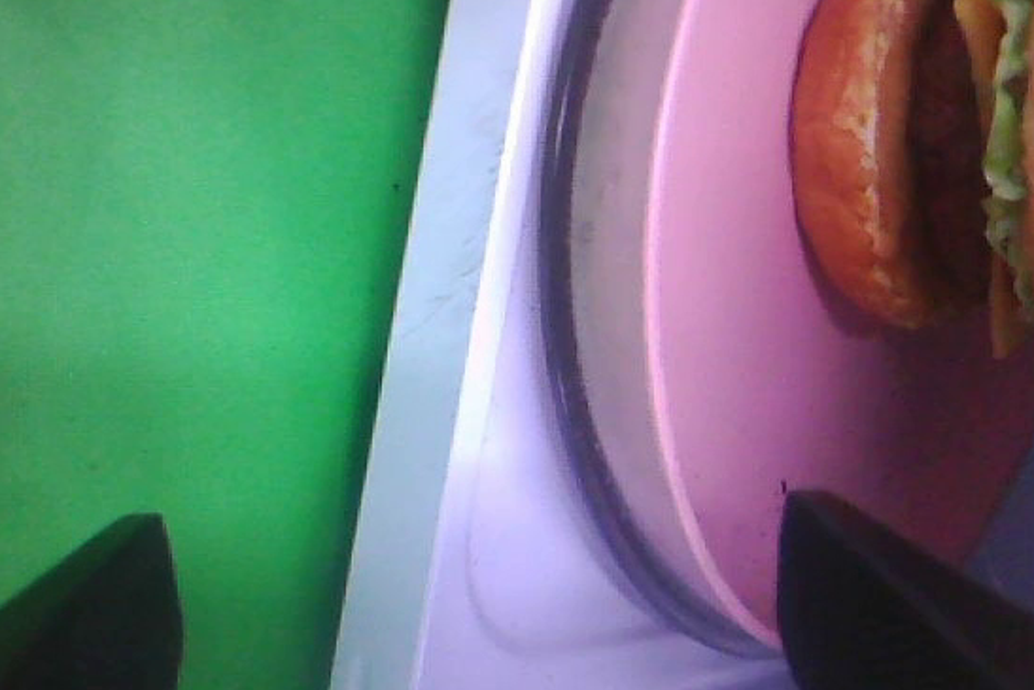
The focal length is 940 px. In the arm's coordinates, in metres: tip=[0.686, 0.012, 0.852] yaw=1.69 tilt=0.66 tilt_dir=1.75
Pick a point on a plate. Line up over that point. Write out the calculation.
Plate: pixel (749, 337)
Spot straight below the gripper: (162, 349)
Error right in the picture ≈ 0.122 m
Error up in the picture ≈ -0.008 m
Picture right, in the arm's axes = (cos(yaw), sin(yaw)) = (cos(1.69), sin(1.69)) = (-0.119, 0.993)
Picture up, in the arm's axes = (-sin(yaw), cos(yaw)) = (-0.993, -0.119)
Move = error right · picture right + error up · picture up = 0.122 · (-0.119, 0.993) + (-0.008) · (-0.993, -0.119) = (-0.007, 0.122) m
New position = tip + move = (0.686, 0.012) + (-0.007, 0.122) = (0.679, 0.134) m
Length of the move = √((-0.007)² + 0.122²) = 0.122 m
Lined up already (within 0.02 m)? 0.122 ≥ 0.02, so no
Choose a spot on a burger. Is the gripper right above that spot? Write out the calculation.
Burger: pixel (919, 129)
Spot straight below the gripper: (162, 349)
Error right in the picture ≈ 0.149 m
Error up in the picture ≈ 0.042 m
Picture right, in the arm's axes = (cos(yaw), sin(yaw)) = (cos(1.69), sin(1.69)) = (-0.119, 0.993)
Picture up, in the arm's axes = (-sin(yaw), cos(yaw)) = (-0.993, -0.119)
Move = error right · picture right + error up · picture up = 0.149 · (-0.119, 0.993) + 0.042 · (-0.993, -0.119) = (-0.059, 0.143) m
New position = tip + move = (0.686, 0.012) + (-0.059, 0.143) = (0.627, 0.155) m
Length of the move = √((-0.059)² + 0.143²) = 0.155 m
Lined up (within 0.02 m)? 0.155 ≥ 0.02, so no
